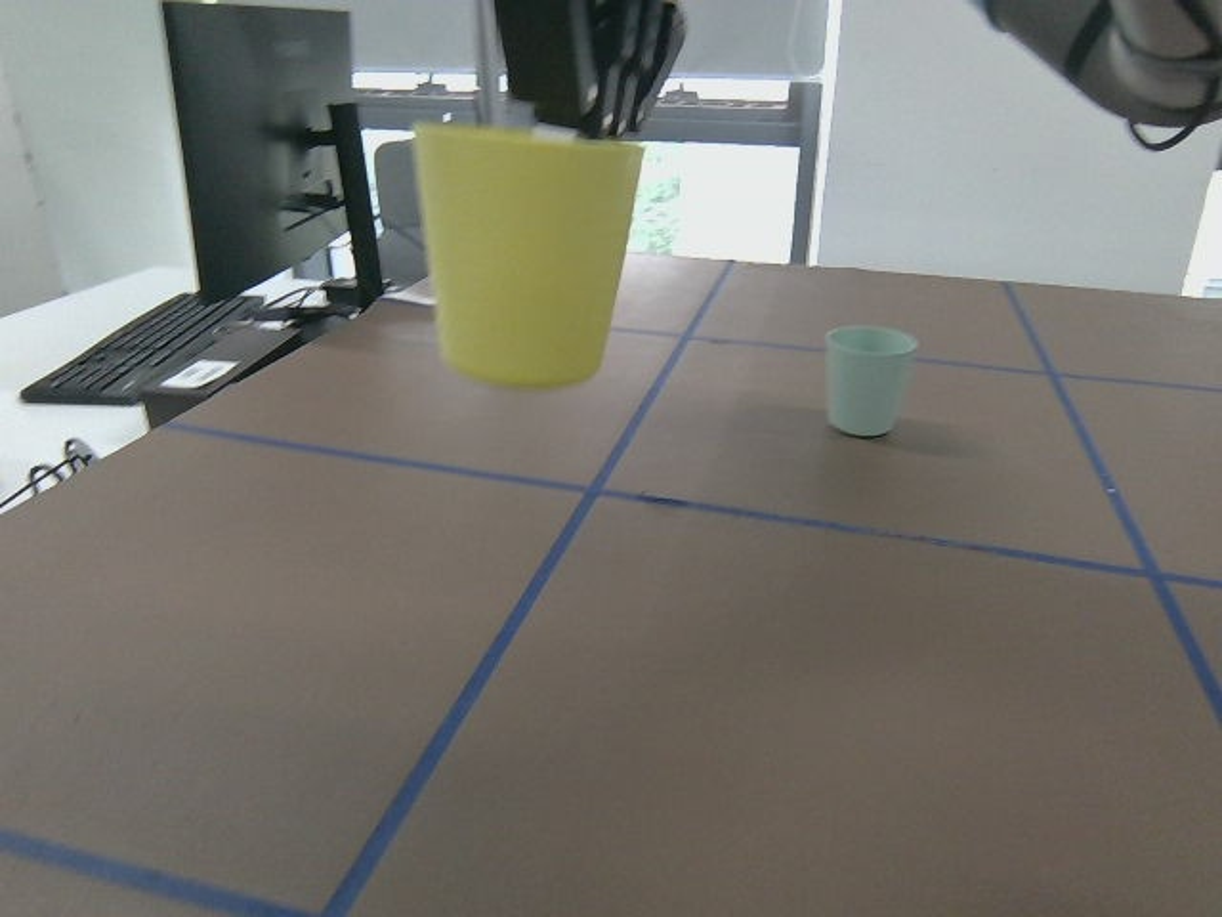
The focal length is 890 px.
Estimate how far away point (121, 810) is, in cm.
42.8
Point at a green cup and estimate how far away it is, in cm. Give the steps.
Pixel: (867, 358)
Endpoints: (827, 382), (905, 382)
Size in pixels = 905 - 827 = 78 px
True size ≈ 7.0 cm
Depth = focal length · true size / size in pixels = 890 · 7.0 / 78 = 79.9 cm
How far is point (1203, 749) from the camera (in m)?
0.479
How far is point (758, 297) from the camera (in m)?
1.268
